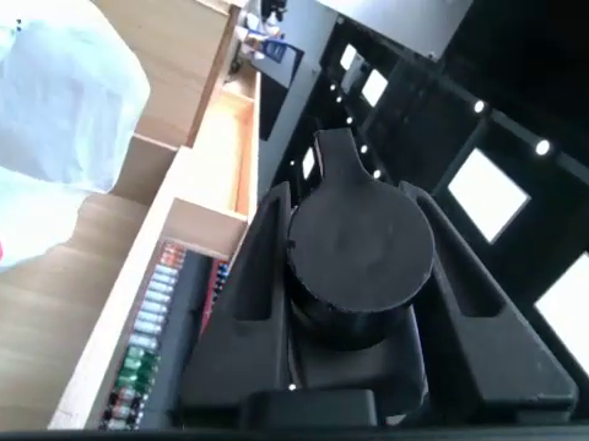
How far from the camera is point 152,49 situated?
71.6cm

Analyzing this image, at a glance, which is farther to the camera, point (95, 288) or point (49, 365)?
point (95, 288)

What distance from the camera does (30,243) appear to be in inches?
15.14

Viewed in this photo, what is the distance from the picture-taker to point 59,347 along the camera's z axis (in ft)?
1.795

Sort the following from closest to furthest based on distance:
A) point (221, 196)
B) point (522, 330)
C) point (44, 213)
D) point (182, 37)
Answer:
1. point (522, 330)
2. point (44, 213)
3. point (182, 37)
4. point (221, 196)

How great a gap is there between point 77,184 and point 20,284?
224mm

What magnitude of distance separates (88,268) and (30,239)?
303 mm

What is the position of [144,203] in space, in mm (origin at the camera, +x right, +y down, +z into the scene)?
(-312, -35, 844)

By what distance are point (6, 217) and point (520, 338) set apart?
0.492 metres

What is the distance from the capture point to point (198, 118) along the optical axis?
30.36 inches

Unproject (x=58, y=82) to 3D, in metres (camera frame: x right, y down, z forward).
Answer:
(-0.234, -0.138, 0.402)

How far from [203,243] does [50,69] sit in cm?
57.6

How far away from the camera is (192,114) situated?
78.0 cm

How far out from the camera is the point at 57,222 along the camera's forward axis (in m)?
0.463

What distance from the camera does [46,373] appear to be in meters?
0.514

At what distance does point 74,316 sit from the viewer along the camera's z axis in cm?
59.1

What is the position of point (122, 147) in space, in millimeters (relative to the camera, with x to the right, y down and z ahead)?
(-197, -84, 464)

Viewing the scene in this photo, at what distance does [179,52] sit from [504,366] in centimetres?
77.4

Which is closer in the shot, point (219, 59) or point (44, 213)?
point (44, 213)

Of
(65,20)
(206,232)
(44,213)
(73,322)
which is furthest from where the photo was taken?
(206,232)

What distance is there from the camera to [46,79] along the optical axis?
1.298ft

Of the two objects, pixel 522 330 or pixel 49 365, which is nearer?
pixel 522 330

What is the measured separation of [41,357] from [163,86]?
1.608ft
